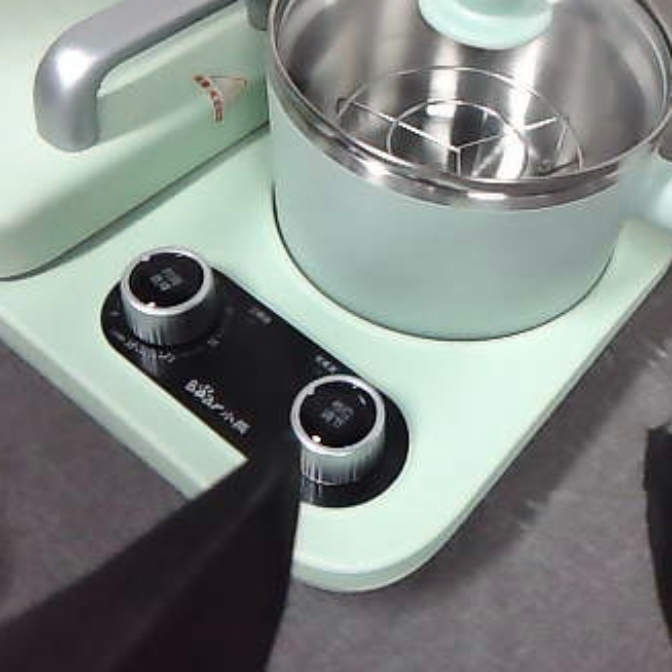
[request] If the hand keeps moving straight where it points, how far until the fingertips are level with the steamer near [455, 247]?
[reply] 19.6 centimetres
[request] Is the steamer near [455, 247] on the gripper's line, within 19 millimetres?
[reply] Nope
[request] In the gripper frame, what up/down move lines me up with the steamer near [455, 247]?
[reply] Down 4.7 centimetres
